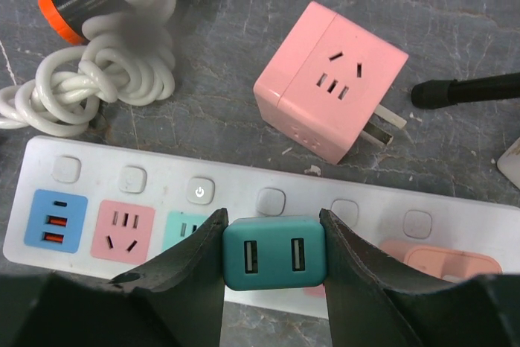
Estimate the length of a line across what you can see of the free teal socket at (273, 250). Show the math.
True size: about 2.6 cm
Edge pixels: (272, 217), (275, 288)
Apparent size = sqrt((275 - 272)^2 + (288 - 217)^2) = 71 px
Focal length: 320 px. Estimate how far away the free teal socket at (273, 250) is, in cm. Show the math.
Distance = focal length * true size / apparent size = 320 * 2.6 / 71 = 11.7 cm
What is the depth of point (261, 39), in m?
0.227
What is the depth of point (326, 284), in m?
0.127
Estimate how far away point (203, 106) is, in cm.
22.4
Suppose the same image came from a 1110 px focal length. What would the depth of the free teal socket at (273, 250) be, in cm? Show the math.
Distance = focal length * true size / apparent size = 1110 * 2.6 / 71 = 40.6 cm
